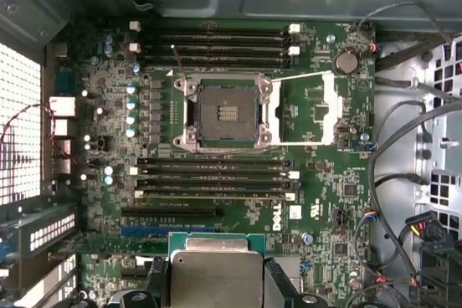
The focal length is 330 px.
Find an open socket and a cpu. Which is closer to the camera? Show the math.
Open socket: at (224, 112), depth ~ 32.1 cm
Cpu: at (215, 292), depth ~ 15.3 cm
Compare the depths: 15.3 < 32.1
Closer to the camera: cpu
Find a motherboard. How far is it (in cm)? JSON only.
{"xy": [318, 179], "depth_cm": 32.5}
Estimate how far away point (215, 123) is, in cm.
32.0
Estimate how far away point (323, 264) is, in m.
0.33
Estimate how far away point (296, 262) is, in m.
0.32
